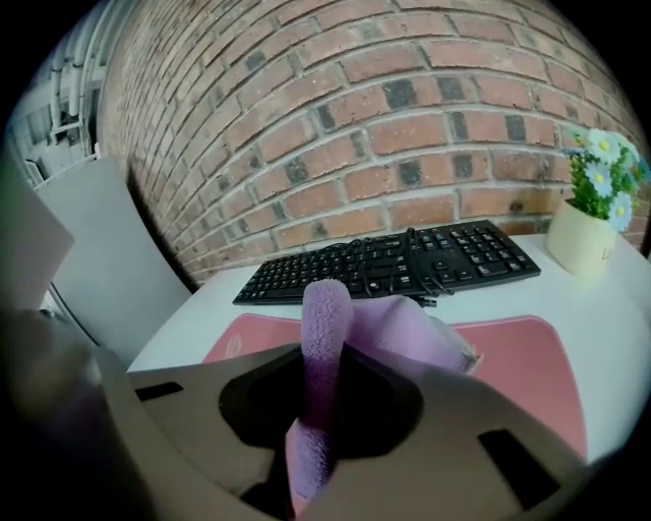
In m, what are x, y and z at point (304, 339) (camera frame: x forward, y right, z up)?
(0.088, -0.013, -0.045)

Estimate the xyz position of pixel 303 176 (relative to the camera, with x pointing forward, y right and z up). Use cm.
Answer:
(24.2, -3.8, 15.5)

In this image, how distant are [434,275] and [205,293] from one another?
20.75 inches

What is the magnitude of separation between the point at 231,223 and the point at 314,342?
39.3cm

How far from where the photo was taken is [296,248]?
34.2 cm

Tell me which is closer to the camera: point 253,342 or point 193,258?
point 253,342

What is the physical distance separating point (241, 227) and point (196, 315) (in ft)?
0.794

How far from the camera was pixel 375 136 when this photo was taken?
17.6 cm

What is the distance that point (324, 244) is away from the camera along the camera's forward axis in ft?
1.026

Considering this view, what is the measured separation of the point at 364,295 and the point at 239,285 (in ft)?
1.001

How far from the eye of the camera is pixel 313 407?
78 mm

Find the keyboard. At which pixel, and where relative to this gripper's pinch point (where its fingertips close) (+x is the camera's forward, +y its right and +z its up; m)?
[397, 264], offset (0.066, 0.092, 0.055)

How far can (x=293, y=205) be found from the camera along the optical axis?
0.279 metres

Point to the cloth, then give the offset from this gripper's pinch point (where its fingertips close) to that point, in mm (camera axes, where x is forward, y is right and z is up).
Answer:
[323,327], offset (-21, 6, 17)

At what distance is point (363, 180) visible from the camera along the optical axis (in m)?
0.219

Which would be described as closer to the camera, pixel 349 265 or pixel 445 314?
pixel 445 314

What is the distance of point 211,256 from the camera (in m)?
0.483

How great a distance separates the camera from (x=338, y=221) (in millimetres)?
274

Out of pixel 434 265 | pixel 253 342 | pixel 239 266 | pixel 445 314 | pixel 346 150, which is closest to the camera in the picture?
pixel 445 314
